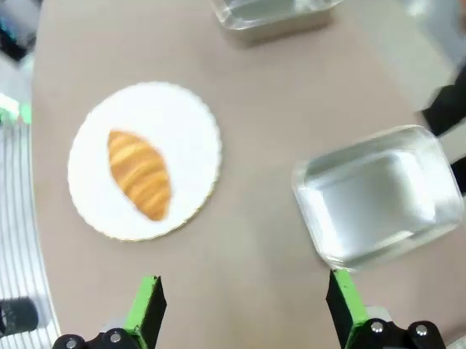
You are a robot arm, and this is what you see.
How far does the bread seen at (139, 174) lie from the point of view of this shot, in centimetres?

34.5 cm

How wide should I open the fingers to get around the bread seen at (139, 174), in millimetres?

67 mm

